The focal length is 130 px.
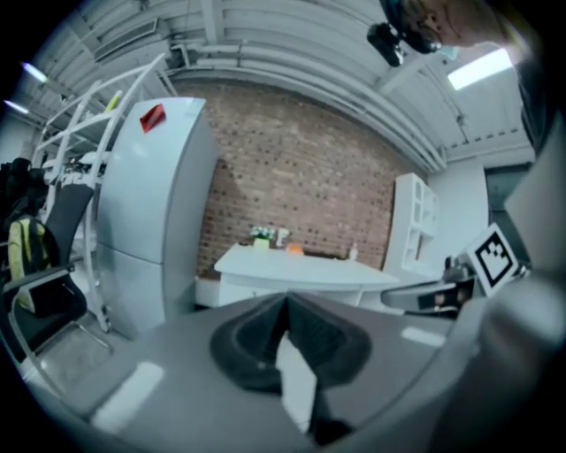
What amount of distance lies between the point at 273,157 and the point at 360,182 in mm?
977

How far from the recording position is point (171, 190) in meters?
0.478

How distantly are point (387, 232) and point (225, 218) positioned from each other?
1.875 metres

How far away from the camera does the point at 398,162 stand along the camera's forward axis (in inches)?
58.33

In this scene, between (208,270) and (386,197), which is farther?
(386,197)

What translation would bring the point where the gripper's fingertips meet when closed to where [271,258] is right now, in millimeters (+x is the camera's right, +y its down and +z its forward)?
(-92, 145, 707)

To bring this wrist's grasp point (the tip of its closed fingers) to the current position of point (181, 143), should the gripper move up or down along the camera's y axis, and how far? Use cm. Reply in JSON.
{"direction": "up", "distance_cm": 43.2}

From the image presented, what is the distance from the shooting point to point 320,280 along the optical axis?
1.983 feet

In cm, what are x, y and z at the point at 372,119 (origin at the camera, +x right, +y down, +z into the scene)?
(110.0, -134.1, 121.0)

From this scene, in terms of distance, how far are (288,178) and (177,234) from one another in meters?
0.963

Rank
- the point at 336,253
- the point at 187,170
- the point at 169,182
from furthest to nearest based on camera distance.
the point at 336,253
the point at 187,170
the point at 169,182

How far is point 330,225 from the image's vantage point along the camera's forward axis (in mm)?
1275

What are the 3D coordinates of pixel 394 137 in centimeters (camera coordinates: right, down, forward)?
(153.5, -125.0, 132.5)

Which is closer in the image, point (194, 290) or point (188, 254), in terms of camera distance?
point (188, 254)

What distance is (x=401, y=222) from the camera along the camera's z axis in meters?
1.273

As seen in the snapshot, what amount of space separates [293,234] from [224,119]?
4.236ft

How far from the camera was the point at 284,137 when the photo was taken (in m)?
1.133

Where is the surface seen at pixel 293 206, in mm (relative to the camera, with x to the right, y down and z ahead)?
(78, -185, 1186)

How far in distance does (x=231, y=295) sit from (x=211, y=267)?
0.618 m

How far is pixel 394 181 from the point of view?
146.4cm

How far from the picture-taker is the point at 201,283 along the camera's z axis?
1005 millimetres

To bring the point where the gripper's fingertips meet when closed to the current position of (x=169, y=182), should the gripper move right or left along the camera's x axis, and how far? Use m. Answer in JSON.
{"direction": "left", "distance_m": 0.510}

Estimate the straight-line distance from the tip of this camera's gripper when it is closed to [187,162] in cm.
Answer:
76.1

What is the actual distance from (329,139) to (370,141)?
64.6cm

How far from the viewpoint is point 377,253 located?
1.439m

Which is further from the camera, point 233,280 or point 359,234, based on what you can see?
point 359,234

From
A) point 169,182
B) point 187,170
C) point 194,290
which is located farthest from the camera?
point 194,290
